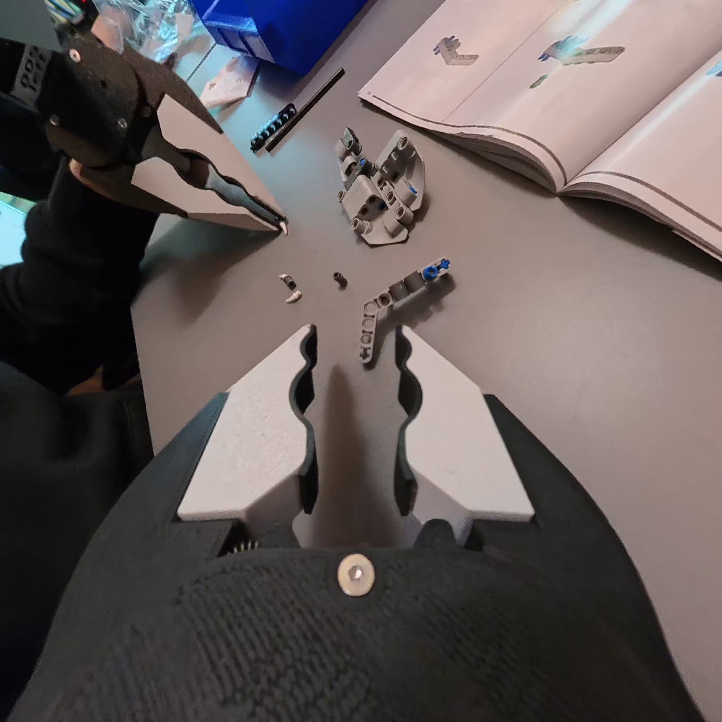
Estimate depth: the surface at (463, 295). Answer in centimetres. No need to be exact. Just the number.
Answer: 15
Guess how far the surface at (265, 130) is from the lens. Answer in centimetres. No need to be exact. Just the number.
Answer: 30
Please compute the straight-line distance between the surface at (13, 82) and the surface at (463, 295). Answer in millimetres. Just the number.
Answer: 270
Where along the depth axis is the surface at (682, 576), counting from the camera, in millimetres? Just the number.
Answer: 92
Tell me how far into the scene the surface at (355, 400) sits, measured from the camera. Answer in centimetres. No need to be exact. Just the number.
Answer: 16
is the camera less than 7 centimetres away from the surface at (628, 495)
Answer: no
